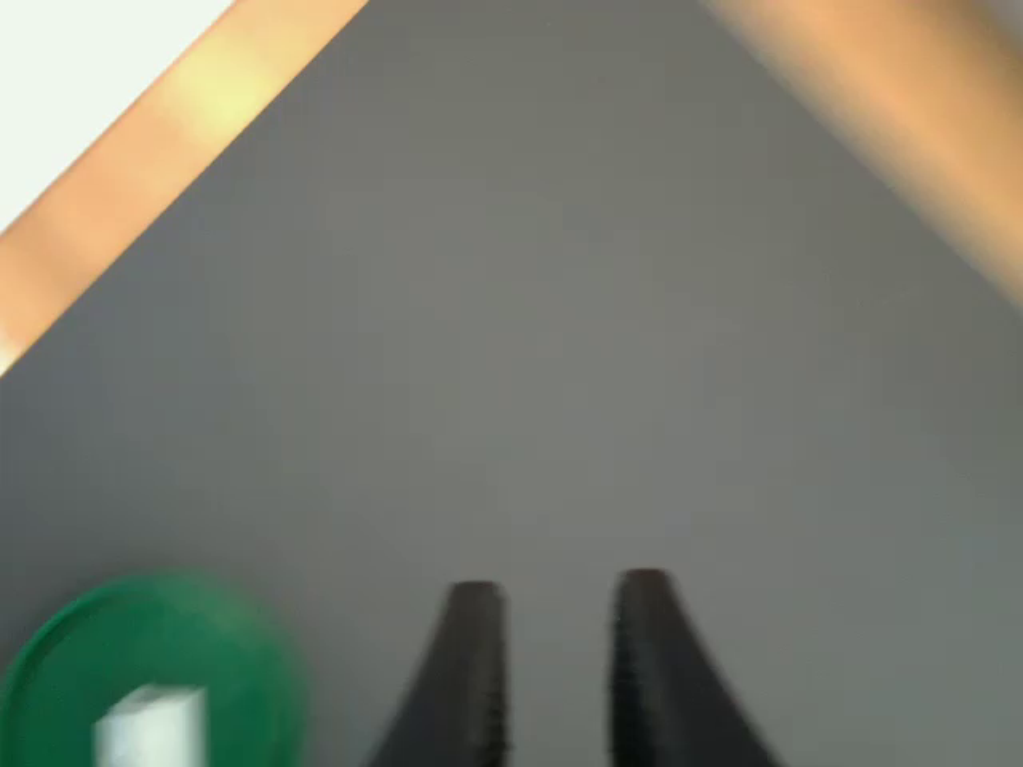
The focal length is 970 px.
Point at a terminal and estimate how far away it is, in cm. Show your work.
Position in the image: (151, 721)
Edges: (95, 725), (206, 725)
Apparent span = 206 - 95 = 111 px
Real span ≈ 3.1 cm
Distance = focal length · real span / apparent span = 970 · 3.1 / 111 = 27.1 cm
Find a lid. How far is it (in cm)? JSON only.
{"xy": [88, 646], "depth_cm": 28.3}
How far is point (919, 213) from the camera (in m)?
0.327
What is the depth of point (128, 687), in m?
0.283
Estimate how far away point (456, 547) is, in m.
0.302
